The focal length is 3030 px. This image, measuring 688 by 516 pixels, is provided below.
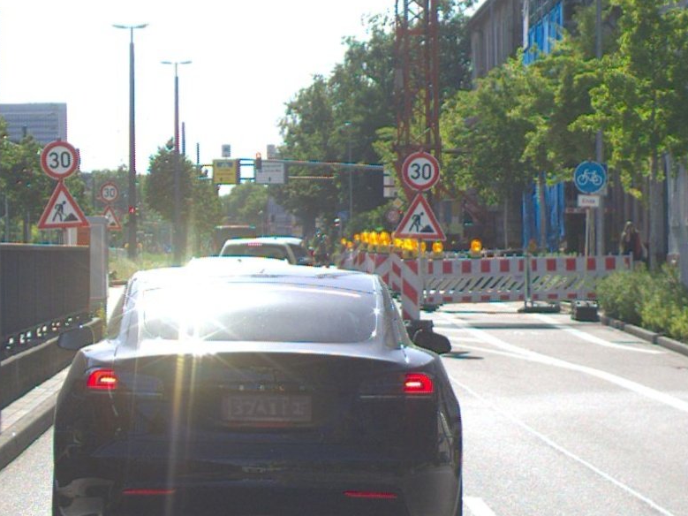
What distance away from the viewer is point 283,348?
44.9 ft

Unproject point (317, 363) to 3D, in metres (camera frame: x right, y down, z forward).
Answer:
(-0.12, 0.47, 13.56)

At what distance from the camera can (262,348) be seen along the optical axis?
45.0 ft

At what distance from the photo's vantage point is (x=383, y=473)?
1354 cm

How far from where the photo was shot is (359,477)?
534 inches

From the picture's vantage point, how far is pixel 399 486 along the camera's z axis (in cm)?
1347

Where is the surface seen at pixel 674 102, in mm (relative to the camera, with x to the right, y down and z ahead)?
(6061, -2828, 55684)

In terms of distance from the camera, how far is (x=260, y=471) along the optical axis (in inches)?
530

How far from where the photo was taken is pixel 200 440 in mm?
13522

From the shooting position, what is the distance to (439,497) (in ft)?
44.5

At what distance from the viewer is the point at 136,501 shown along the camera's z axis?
13.1 m
